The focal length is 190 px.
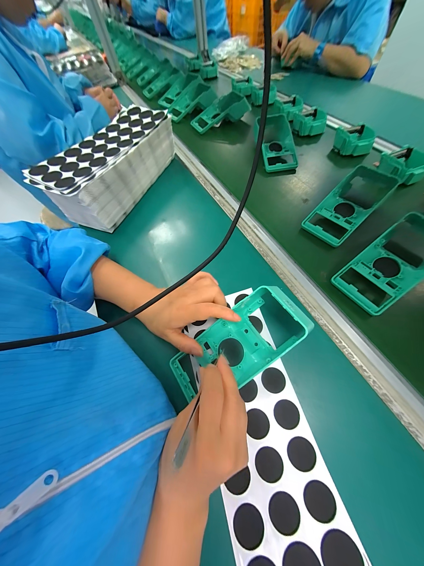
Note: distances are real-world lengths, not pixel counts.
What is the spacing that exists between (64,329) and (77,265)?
9.7cm

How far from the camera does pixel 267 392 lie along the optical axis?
235 millimetres

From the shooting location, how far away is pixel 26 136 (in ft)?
1.49

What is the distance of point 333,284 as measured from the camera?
11.91 inches

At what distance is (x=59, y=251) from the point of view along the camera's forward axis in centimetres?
25.5

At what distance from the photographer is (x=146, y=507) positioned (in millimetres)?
153

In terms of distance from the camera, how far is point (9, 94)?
1.350ft

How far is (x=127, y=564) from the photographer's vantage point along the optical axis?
13.0 centimetres

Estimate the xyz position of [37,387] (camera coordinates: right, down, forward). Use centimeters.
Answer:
(-14.9, 8.9, 15.8)

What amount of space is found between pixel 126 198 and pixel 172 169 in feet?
0.58

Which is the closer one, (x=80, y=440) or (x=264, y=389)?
(x=80, y=440)

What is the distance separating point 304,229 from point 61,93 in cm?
82.7

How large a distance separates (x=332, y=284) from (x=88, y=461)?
1.182 feet

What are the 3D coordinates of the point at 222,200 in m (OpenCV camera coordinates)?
(0.024, -0.186, 0.421)

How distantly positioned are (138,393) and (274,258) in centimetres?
28.7

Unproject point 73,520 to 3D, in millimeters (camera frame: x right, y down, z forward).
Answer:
(-91, 156, 122)

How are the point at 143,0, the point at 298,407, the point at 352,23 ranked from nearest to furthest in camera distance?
the point at 298,407, the point at 352,23, the point at 143,0

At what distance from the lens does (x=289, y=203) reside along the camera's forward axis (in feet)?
1.37

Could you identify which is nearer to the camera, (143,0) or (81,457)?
(81,457)

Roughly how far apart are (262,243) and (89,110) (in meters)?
0.70

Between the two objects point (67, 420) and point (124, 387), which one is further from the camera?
point (124, 387)

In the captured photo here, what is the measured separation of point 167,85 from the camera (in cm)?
77.0

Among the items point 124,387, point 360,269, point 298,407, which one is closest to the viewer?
point 124,387
